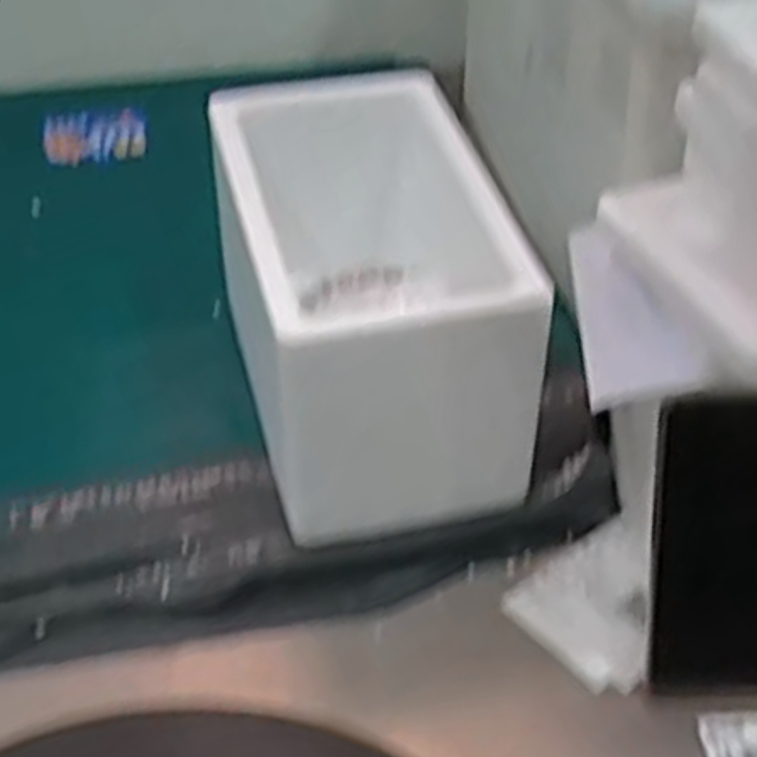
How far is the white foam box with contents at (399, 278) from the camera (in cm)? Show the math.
Endpoints: (384, 71), (384, 534)
Actual span: about 29.1 cm
Span in the image = 534 - 71 = 463 px
Focal length: about 1180 px
Distance = focal length * actual span / span in the image = 1180 * 29.1 / 463 = 74.2 cm
